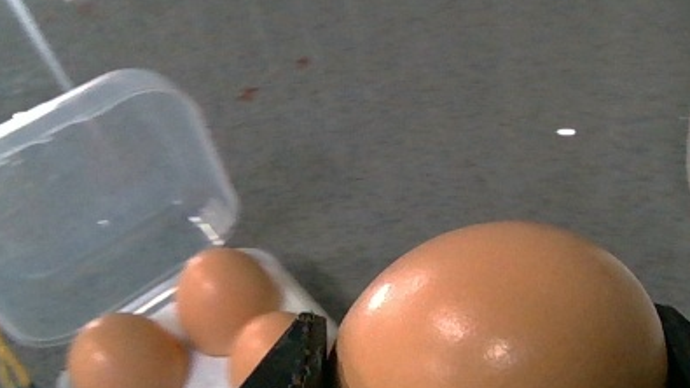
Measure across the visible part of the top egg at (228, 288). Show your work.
Actual size ≈ 4.0 cm
Endpoints: (185, 330), (257, 261)
Size in pixels = sqrt((257 - 185)^2 + (330 - 261)^2) = 100 px
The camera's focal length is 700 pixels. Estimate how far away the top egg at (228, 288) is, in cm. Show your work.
Depth = focal length * actual size / size in pixels = 700 * 4.0 / 100 = 28.0 cm
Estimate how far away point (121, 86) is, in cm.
25.1
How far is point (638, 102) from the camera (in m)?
0.422
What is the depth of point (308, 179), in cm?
41.3
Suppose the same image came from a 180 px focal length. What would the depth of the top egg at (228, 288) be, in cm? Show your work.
Depth = focal length * actual size / size in pixels = 180 * 4.0 / 100 = 7.2 cm
